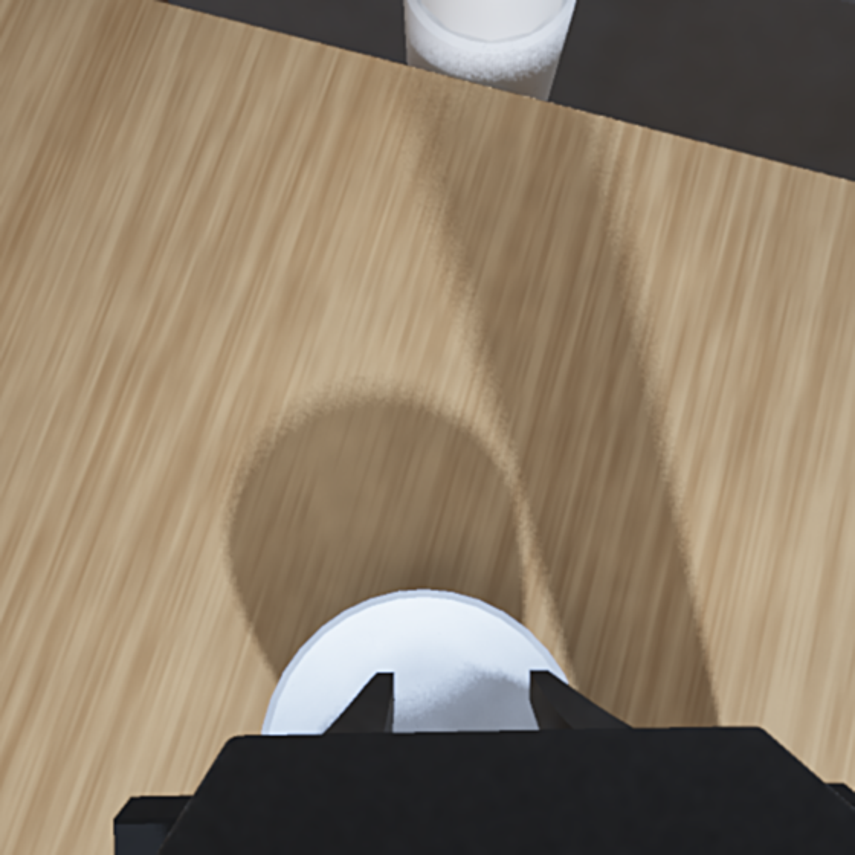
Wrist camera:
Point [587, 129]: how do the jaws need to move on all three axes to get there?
right: 7.6 cm, then up: 22.1 cm, then forward: 15.0 cm
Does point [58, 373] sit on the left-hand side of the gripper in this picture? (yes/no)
yes
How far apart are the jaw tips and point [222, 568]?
16.1 cm
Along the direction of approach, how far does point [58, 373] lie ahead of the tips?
13.8 cm
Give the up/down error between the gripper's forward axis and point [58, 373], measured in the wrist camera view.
up: 9.3 cm
